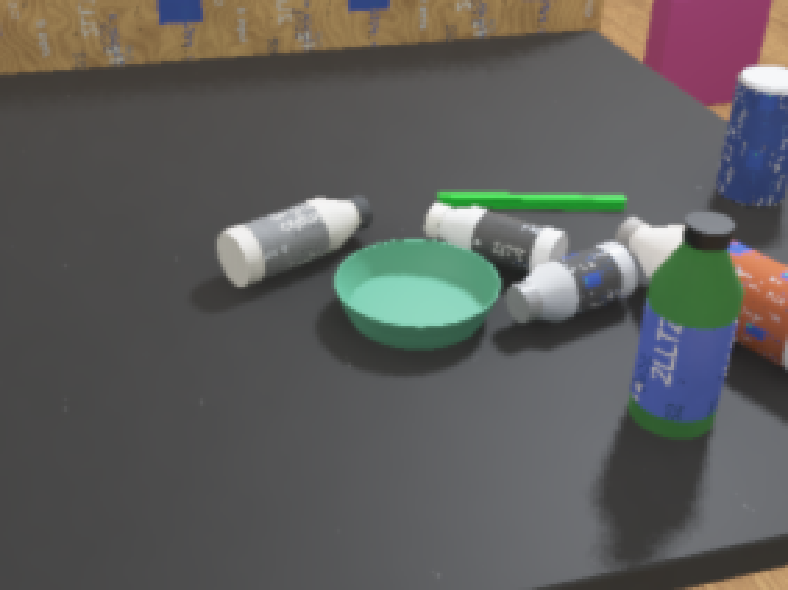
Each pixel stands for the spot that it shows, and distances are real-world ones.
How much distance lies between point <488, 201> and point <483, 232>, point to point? approx. 0.117 m
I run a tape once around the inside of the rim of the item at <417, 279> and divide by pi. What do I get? approx. 0.128 m
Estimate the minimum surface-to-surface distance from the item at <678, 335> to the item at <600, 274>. approx. 0.083 m
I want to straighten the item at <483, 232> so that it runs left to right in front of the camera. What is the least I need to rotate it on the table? approx. 32°
